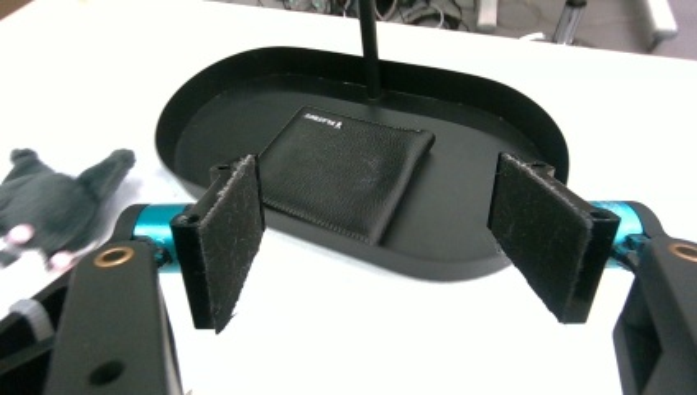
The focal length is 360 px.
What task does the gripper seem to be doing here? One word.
Grasping

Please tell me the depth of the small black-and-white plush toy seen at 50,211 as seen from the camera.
Its depth is about 217 mm.

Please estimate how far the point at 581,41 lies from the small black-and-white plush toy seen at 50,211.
approx 1663 mm

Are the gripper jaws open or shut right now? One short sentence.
The gripper jaws are open.

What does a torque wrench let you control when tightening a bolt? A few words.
How tightly it's turned

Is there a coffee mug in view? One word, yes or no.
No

